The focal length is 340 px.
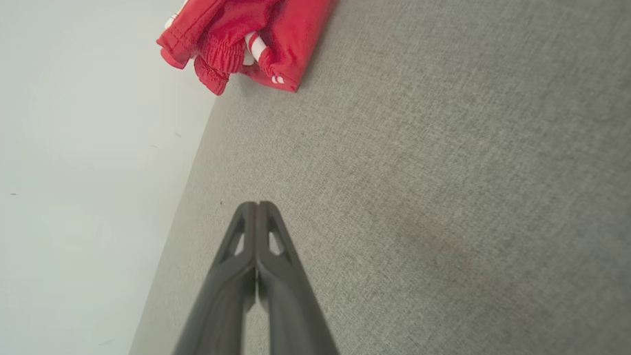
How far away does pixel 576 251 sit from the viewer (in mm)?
102

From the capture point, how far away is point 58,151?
47.3 centimetres

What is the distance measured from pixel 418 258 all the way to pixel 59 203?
0.603 m

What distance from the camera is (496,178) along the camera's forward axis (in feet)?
0.397

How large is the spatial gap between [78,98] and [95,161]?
10.7 cm

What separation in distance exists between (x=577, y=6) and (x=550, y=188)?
59mm

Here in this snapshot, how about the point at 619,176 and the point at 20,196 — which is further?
the point at 20,196

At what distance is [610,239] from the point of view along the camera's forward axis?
9.8cm

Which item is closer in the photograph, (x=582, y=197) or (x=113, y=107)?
(x=582, y=197)

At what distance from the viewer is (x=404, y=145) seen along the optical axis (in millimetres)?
155

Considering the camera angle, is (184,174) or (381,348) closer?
(381,348)

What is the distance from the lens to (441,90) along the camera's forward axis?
145 mm

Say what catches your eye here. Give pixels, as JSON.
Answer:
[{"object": "garment", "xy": [269, 5]}]

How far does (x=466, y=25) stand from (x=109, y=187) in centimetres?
57.6

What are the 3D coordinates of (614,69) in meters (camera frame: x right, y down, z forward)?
(0.085, -0.031, 0.104)

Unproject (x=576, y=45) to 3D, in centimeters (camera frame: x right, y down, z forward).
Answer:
(8.0, -4.1, 11.2)

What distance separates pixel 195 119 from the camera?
542mm

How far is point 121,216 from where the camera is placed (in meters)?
0.575
